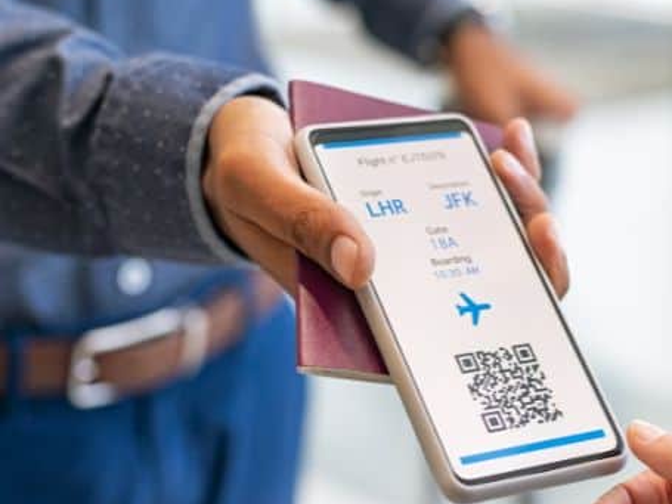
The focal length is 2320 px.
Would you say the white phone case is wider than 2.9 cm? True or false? True
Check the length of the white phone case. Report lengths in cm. Around 15 cm
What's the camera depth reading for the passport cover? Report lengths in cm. Around 87 cm
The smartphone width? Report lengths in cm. Around 7 cm
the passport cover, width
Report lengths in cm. Around 8 cm
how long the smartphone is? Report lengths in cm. Around 15 cm
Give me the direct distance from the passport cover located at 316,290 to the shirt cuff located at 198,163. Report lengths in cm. Around 13 cm
